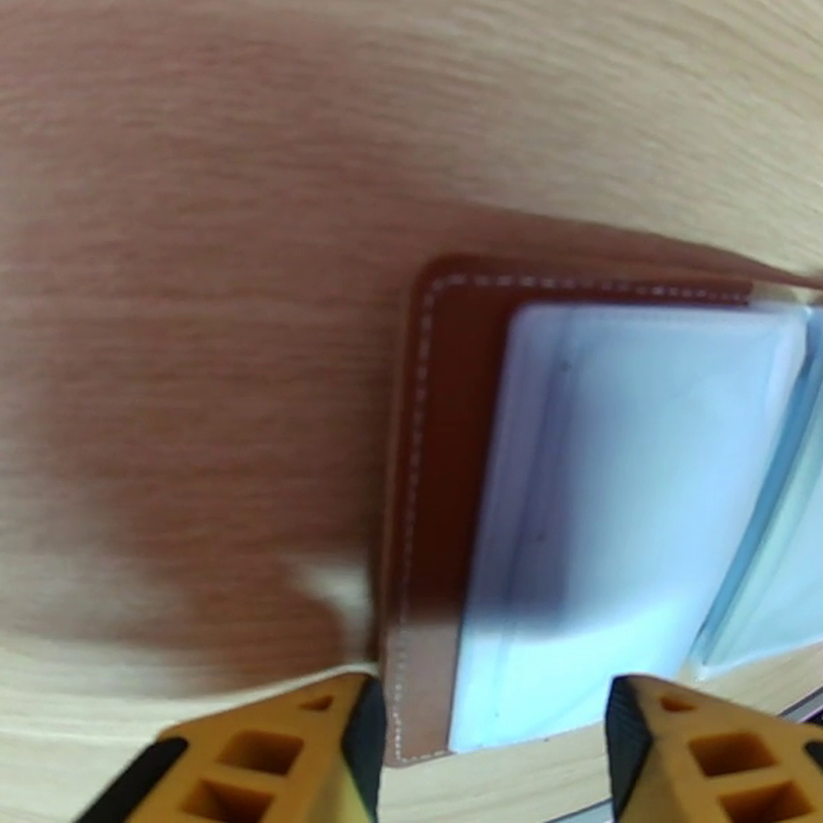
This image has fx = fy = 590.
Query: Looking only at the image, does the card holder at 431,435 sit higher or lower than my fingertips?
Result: higher
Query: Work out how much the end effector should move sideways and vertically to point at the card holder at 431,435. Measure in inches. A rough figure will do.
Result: 0 in to the left, 2 in up
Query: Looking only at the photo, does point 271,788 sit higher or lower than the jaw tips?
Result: lower
